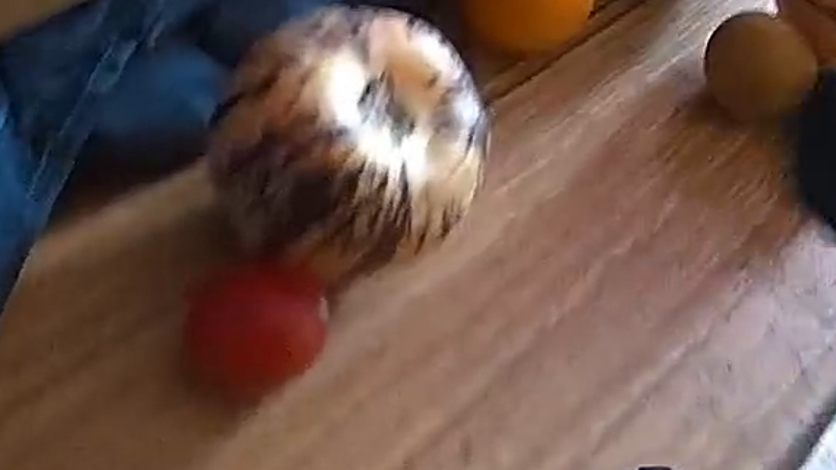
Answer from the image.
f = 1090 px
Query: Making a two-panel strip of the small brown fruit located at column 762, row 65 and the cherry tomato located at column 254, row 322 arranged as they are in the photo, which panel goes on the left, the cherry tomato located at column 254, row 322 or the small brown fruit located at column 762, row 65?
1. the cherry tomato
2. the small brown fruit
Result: 1.
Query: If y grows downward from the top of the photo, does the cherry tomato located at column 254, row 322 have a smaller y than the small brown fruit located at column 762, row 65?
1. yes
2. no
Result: 2.
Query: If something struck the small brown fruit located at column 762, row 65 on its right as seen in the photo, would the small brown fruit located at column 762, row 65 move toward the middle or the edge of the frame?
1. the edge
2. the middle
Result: 2.
